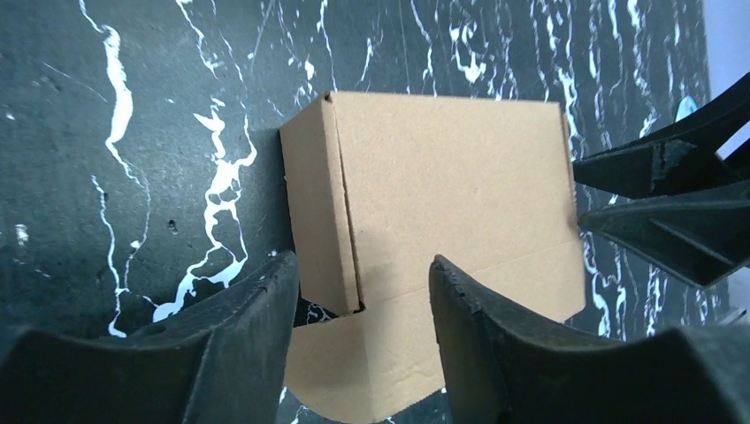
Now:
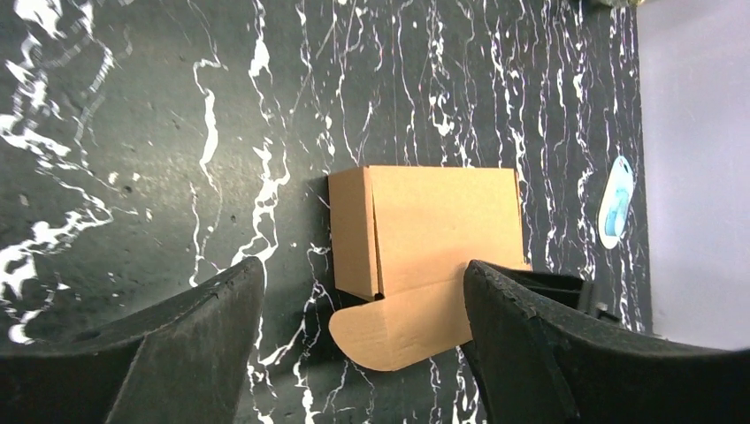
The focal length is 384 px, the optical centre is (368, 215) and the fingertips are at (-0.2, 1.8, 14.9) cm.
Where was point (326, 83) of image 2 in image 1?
[301, 12]
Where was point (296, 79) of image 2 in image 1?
[254, 6]
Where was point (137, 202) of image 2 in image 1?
[2, 217]
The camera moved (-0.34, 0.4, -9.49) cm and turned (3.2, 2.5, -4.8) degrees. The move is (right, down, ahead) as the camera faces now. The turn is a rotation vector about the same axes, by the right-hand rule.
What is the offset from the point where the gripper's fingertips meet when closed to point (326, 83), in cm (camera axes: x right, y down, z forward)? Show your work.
Same point in image 1: (301, 12)
Lens distortion: small
Without the rotation = (301, 12) rotated by (-3.2, -2.5, 4.8) degrees = (302, 32)
Disparity in y = 32 - 83 = -51 px
Pixels from centre = 32 - 215 = -183 px
Depth = (focal length * move down - pixels from centre * move ahead) / disparity = (384 * 0.4 - (-183) * (-9.49)) / (-51) = (153.6 - 1736.67) / (-51) = -1583.07 / (-51) = 31.0 cm
Right of the camera = (x - centre x) * depth / focal length = (326 - 368) * 31.0 / 384 = -3.4 cm
Down from the camera = (y - centre y) * depth / focal length = (83 - 215) * 31.0 / 384 = -10.7 cm
Offset = (right, down, depth) - fingertips = (-3.4, -10.7, 31.0) - (-0.2, 1.8, 14.9) = (-3.2, -12.5, 16.1) cm
Is that point where the fingertips would close? no
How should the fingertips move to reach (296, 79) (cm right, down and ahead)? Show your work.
Same point in image 1: (254, 6)
Lens distortion: small
Without the rotation = (254, 6) rotated by (-3.2, -2.5, 4.8) degrees = (256, 21)
Disparity in y = 21 - 79 = -58 px
Pixels from centre = 21 - 215 = -194 px
Depth = (focal length * move down - pixels from centre * move ahead) / disparity = (384 * 0.4 - (-194) * (-9.49)) / (-58) = (153.6 - 1841.06) / (-58) = -1687.46 / (-58) = 29.1 cm
Right of the camera = (x - centre x) * depth / focal length = (296 - 368) * 29.1 / 384 = -5.5 cm
Down from the camera = (y - centre y) * depth / focal length = (79 - 215) * 29.1 / 384 = -10.3 cm
Offset = (right, down, depth) - fingertips = (-5.5, -10.3, 29.1) - (-0.2, 1.8, 14.9) = (-5.3, -12.1, 14.2) cm
Is that point where the fingertips would close? no
